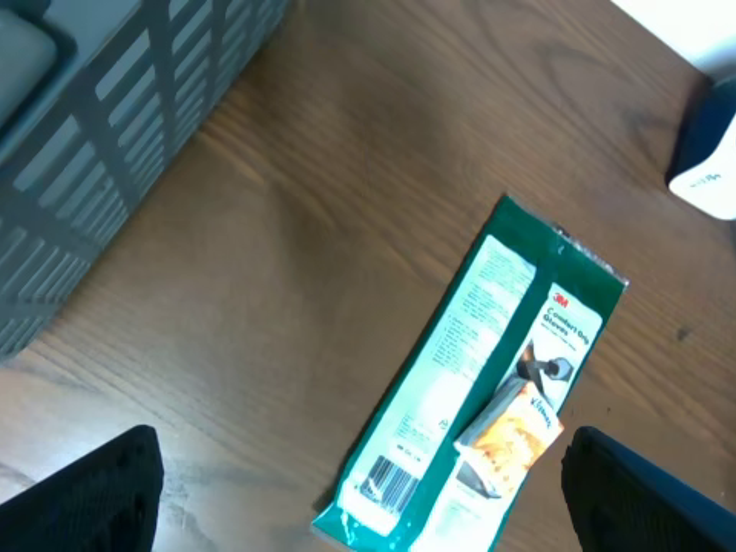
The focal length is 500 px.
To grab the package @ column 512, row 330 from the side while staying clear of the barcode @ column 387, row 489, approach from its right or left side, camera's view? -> right
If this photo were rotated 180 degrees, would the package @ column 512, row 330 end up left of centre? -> yes
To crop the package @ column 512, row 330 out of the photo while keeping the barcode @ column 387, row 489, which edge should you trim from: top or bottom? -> top
